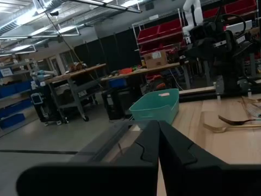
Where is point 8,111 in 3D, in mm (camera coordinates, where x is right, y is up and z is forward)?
(-3421, -377, 5202)

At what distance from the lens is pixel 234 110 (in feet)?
1.788

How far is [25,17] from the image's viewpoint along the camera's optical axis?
4.870m

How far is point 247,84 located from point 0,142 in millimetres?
4637

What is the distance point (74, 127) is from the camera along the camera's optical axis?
3569 mm

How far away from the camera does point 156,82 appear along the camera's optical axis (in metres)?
2.895

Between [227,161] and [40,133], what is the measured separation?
4056 millimetres

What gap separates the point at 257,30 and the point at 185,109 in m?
2.147

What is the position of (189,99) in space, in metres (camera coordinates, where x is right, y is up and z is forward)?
(0.257, -0.006, 0.739)

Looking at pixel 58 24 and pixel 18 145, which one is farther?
pixel 58 24

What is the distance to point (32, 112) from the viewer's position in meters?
5.742

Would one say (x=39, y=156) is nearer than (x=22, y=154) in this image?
Yes

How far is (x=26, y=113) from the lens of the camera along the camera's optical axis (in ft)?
18.333

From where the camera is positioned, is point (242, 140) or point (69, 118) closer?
point (242, 140)

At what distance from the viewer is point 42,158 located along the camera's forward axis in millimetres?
2616

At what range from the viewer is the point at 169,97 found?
2.220 ft

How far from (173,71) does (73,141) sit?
213.3 cm
